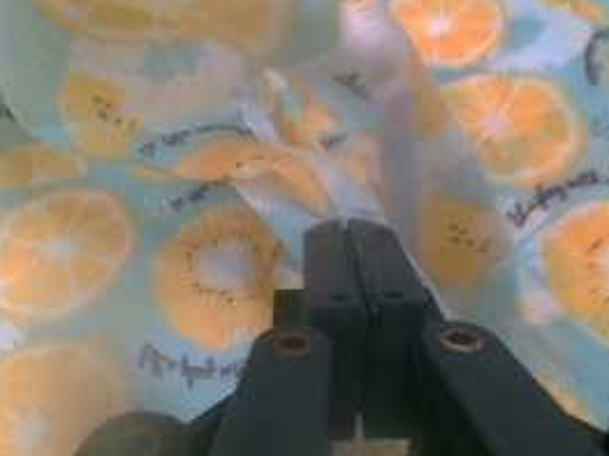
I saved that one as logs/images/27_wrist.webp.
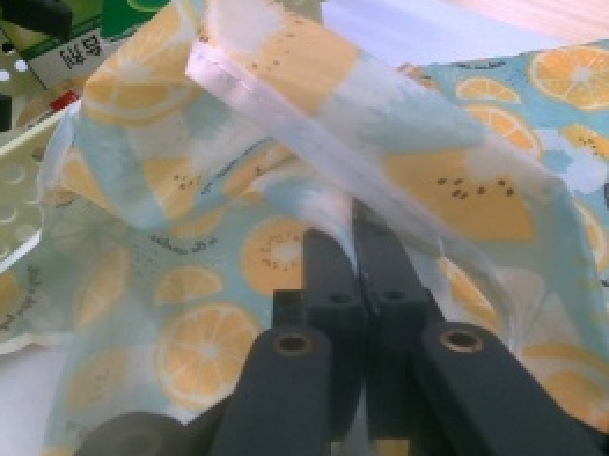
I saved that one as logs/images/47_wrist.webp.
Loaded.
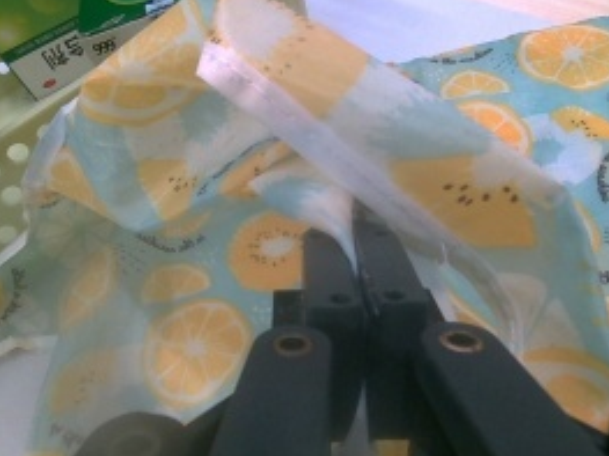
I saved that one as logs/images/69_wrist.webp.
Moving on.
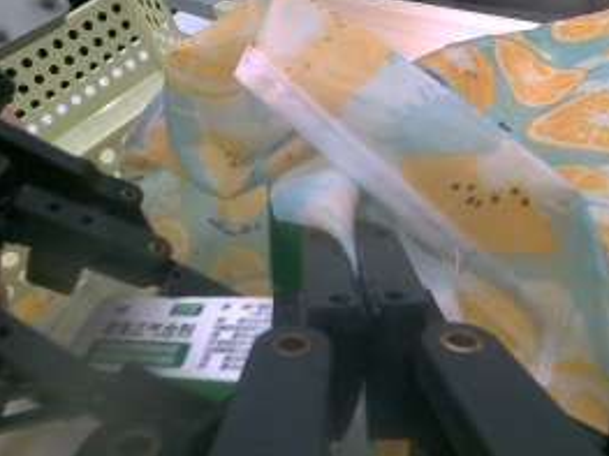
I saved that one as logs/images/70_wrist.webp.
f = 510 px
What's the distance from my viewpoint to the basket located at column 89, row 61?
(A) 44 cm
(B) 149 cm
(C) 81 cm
A
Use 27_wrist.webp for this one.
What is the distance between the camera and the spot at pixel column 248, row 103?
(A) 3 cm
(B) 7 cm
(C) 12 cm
C
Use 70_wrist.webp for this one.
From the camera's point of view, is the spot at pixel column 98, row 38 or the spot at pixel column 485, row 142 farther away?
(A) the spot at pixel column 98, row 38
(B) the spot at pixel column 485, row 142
A
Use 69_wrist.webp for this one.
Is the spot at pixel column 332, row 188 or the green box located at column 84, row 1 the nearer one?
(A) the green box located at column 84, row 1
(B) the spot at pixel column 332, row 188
B
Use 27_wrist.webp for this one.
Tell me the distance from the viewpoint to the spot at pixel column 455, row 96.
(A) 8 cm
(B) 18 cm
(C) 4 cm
B
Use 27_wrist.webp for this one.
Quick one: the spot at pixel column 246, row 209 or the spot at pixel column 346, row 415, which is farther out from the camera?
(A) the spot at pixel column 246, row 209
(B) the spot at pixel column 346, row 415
A
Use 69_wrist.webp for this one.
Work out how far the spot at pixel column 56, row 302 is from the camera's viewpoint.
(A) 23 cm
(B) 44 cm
A
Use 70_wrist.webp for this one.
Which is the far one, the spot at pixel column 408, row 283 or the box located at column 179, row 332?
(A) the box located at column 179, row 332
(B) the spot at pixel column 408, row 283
A
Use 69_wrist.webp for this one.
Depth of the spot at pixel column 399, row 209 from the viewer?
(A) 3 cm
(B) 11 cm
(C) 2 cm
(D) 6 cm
B
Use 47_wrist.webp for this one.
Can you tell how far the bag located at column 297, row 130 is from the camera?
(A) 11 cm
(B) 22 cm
A
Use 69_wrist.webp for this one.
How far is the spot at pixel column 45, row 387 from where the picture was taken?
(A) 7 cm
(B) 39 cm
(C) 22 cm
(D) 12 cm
C
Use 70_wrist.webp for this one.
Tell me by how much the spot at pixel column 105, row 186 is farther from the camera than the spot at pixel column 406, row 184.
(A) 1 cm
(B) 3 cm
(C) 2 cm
B
